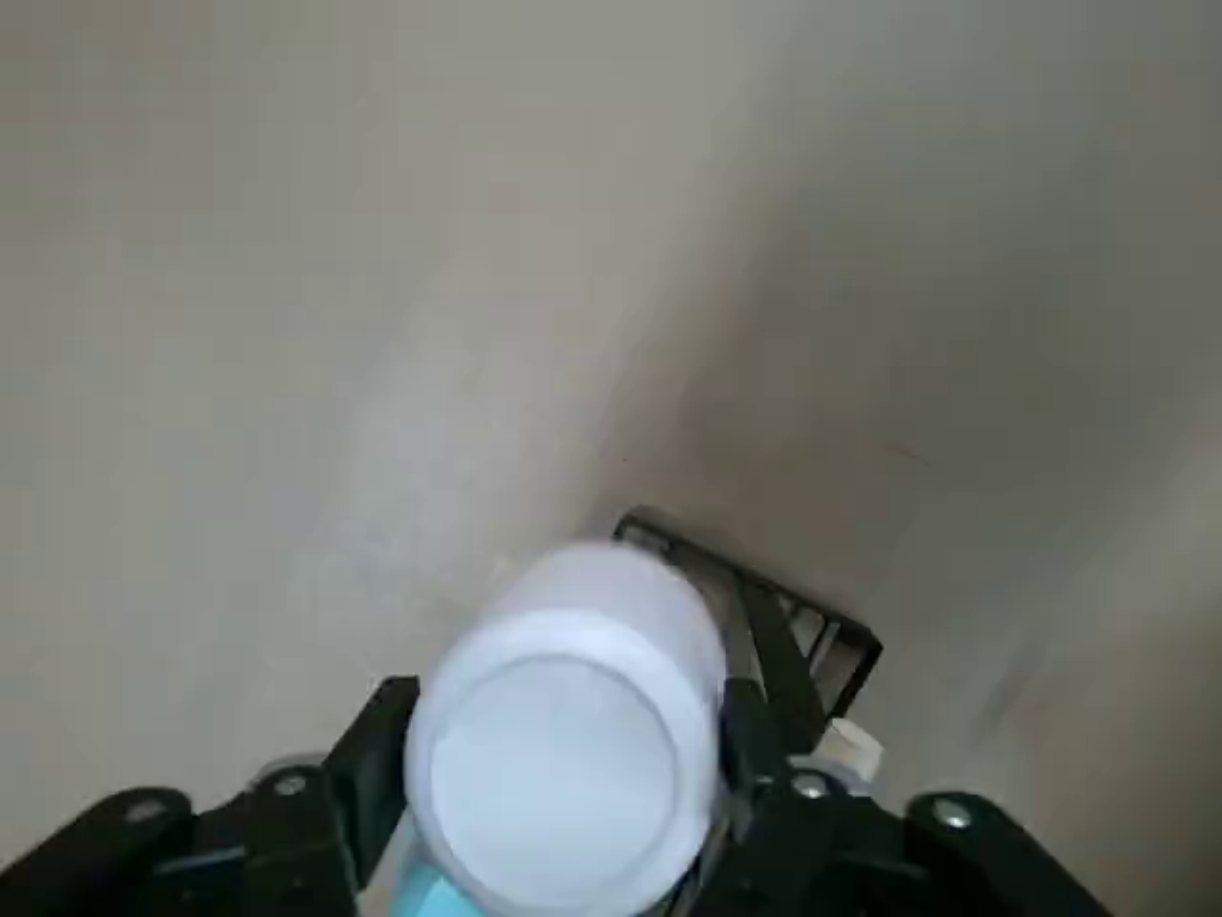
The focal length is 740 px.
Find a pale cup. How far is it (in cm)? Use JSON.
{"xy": [569, 734], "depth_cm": 13.2}
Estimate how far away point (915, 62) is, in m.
0.313
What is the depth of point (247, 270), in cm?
33.9
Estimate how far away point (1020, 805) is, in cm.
35.1
